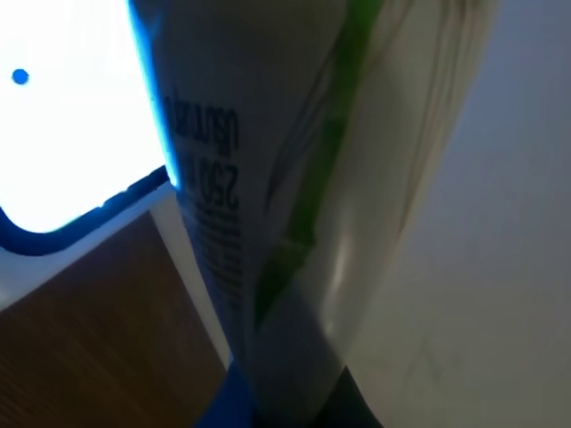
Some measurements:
What's nearer the camera in this picture, the point at (x=496, y=151) or the point at (x=82, y=216)? Reply in plain English.
The point at (x=82, y=216) is nearer.

What depth would a depth sensor at the camera report for the point at (x=29, y=63)? Reply in plain English.
It's 10.1 cm away.

Is the point at (x=18, y=398) nearer than 11 cm to the camera or not?
Nope

What is the depth separation between the point at (x=96, y=136) and the point at (x=403, y=331), the farther of the two? Reply in plain English.
The point at (x=403, y=331) sits 16.9 cm further back.

Depth of the point at (x=94, y=284) from the viewer? Reply in plain English.
Roughly 22.5 cm from the viewpoint.

What's the spatial distance between the point at (x=82, y=216) and the point at (x=403, y=331)? Reply in plain English.
It's about 24.6 cm.

Q: distance between the point at (x=496, y=151) and the point at (x=94, y=284)? Reply in plain English.
Just about 22.9 cm.

How far is the point at (x=18, y=398) to the point at (x=29, y=63)? Reply in plain English.
Roughly 16.2 cm.

